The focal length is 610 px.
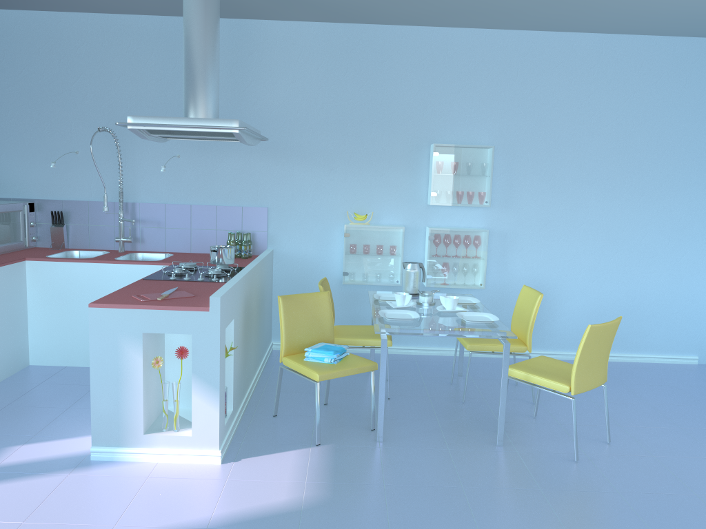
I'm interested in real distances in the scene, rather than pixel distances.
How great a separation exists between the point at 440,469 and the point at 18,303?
297 cm

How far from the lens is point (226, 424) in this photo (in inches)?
120

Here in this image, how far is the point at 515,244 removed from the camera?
15.6ft

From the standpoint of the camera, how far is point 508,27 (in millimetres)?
4477

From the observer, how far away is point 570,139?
183 inches

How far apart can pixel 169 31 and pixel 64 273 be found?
75.5 inches

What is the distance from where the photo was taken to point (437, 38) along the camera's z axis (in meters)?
4.53

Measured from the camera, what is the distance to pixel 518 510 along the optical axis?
2.58 meters

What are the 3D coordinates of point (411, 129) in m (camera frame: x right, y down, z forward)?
(0.45, -1.02, 4.62)

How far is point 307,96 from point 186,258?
150 cm

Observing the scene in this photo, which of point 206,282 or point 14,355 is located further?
point 14,355

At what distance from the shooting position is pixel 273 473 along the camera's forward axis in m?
2.81

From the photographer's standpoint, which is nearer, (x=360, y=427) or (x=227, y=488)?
(x=227, y=488)

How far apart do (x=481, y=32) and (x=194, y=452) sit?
11.6ft

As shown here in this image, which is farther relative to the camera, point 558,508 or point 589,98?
point 589,98

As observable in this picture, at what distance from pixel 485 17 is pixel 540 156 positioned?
110 centimetres

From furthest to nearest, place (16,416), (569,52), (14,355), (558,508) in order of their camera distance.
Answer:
(569,52), (14,355), (16,416), (558,508)

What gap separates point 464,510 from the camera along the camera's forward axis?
2554 millimetres

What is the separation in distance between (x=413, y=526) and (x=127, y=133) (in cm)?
356

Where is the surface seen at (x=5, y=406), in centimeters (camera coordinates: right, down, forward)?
(-198, 81, 348)

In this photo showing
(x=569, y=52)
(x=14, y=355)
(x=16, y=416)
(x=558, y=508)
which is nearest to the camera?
(x=558, y=508)

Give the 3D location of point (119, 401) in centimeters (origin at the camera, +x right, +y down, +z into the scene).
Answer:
(-109, 64, 285)

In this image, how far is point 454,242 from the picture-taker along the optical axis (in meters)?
4.58
